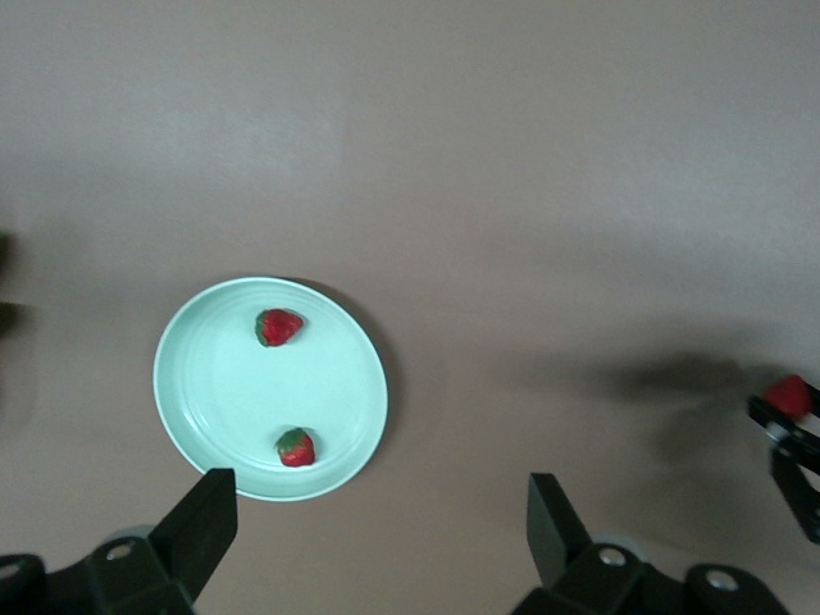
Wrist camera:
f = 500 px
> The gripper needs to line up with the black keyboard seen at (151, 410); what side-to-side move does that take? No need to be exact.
No black keyboard in view, so I can't say.
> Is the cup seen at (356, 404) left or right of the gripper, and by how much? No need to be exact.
I can't spot any cup.
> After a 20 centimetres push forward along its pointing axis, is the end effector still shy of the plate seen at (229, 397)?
Yes.
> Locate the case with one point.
The camera can't see the case from here.
